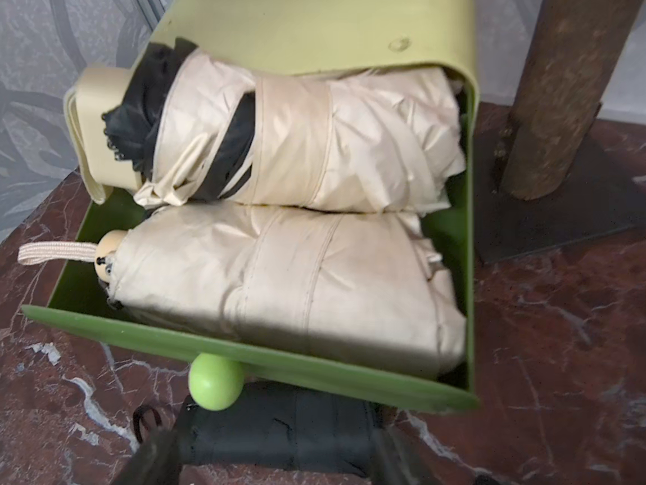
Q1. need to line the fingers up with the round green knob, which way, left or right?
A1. left

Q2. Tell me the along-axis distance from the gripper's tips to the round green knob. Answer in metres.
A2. roughly 0.050 m

